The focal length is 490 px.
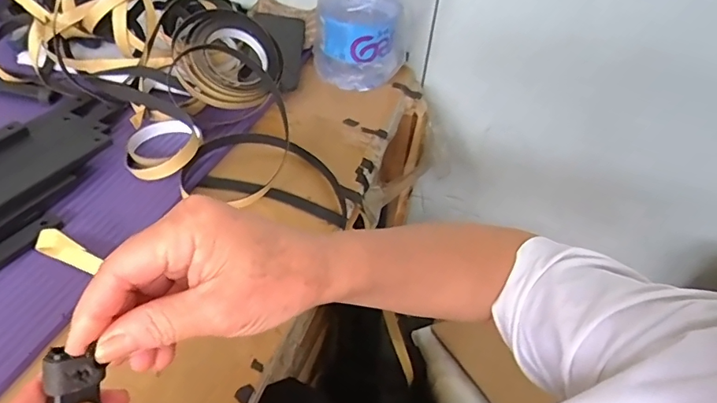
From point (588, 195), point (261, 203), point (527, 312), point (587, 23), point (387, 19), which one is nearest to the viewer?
point (527, 312)

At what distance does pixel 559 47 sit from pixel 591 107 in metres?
0.21

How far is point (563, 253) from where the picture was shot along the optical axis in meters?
0.33

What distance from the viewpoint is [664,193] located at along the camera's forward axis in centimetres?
94.0

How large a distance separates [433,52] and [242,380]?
765 millimetres

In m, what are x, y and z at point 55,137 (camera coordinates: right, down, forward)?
(-0.337, -0.072, 0.549)

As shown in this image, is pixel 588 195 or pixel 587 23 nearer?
pixel 587 23

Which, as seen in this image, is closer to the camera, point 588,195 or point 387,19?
point 387,19

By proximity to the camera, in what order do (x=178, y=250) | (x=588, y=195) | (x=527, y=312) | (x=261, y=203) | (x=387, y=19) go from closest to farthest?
(x=178, y=250) < (x=527, y=312) < (x=261, y=203) < (x=387, y=19) < (x=588, y=195)

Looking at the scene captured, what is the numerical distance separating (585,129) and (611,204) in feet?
0.74

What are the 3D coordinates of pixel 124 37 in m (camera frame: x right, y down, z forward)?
(-0.302, -0.212, 0.636)

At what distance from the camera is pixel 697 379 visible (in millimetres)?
223

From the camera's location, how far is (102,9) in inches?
24.67

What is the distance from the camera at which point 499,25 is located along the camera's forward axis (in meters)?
0.83

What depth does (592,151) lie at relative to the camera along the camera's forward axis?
1131 mm

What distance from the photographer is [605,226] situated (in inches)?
36.62

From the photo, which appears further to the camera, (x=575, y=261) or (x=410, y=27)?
(x=410, y=27)

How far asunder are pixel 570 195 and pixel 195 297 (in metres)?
0.81

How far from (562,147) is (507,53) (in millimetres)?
342

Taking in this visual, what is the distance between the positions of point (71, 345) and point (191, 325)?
0.05m

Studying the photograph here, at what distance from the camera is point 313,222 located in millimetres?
520

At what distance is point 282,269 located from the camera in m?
0.23

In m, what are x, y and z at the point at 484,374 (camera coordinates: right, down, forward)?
(0.186, 0.256, 0.731)
